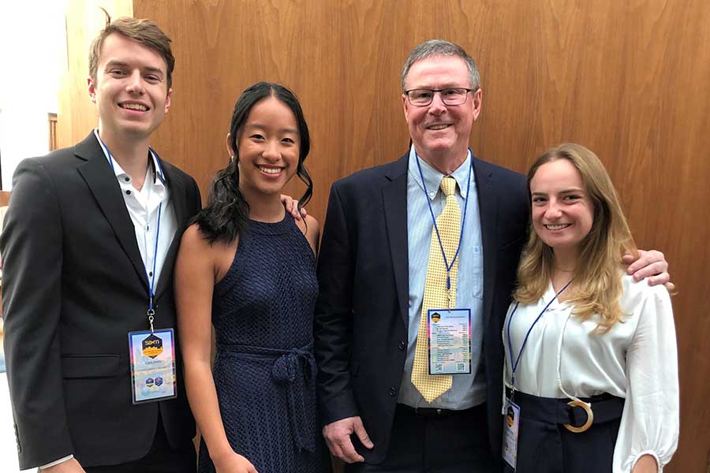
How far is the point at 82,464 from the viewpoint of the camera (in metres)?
1.43

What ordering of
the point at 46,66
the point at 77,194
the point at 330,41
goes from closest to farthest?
the point at 77,194 < the point at 330,41 < the point at 46,66

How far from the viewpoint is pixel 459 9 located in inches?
85.3

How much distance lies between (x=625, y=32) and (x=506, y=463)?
1.81m

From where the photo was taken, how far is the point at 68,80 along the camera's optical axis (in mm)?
3441

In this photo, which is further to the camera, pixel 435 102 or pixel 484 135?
pixel 484 135

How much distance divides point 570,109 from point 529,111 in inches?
7.0

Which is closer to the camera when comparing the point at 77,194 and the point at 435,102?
the point at 77,194

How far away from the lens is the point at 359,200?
1844 millimetres

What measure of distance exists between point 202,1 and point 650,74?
191cm

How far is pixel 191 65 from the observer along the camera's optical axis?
2094 millimetres

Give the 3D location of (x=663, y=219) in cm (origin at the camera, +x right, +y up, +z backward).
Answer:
(138, 8, -229)

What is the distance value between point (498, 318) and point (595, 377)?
340 mm

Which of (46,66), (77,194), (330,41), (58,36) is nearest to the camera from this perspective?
(77,194)

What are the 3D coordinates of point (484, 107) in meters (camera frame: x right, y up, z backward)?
(0.57, 0.56, -2.25)

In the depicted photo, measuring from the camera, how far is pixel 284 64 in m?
2.15

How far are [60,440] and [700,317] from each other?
2.54 m

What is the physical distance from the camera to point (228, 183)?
1604 mm

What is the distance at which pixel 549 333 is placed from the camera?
5.25 feet

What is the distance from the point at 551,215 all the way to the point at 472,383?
2.06 ft

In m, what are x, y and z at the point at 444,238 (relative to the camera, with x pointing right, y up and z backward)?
(0.31, -0.01, -1.78)

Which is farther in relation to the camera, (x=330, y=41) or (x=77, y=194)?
(x=330, y=41)

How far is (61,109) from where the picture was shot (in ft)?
13.0
